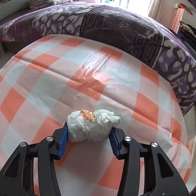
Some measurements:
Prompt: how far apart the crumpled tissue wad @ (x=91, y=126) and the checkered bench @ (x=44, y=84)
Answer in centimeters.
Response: The actual distance between the crumpled tissue wad @ (x=91, y=126) and the checkered bench @ (x=44, y=84) is close to 10.9 cm.

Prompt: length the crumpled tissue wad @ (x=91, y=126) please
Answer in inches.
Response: The length of the crumpled tissue wad @ (x=91, y=126) is about 2.1 in.

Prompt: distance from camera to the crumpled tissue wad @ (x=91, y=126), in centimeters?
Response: The distance between the lens and the crumpled tissue wad @ (x=91, y=126) is 9.2 cm.

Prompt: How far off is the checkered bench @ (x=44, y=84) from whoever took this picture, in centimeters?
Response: From where the picture was taken, the checkered bench @ (x=44, y=84) is about 14.5 cm away.

